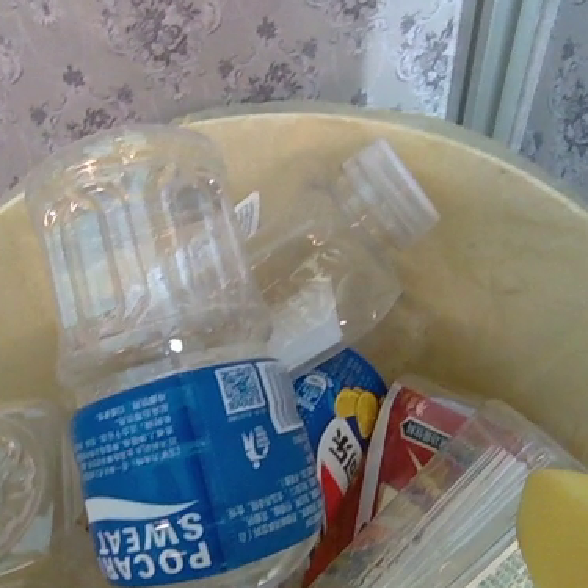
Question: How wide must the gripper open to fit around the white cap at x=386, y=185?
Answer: ~1.9 centimeters.

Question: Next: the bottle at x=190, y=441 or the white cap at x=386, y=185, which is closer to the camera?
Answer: The bottle.

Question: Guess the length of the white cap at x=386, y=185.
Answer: ~3.9 centimeters.

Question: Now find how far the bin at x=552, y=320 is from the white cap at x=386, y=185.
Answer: ~8.2 centimeters.

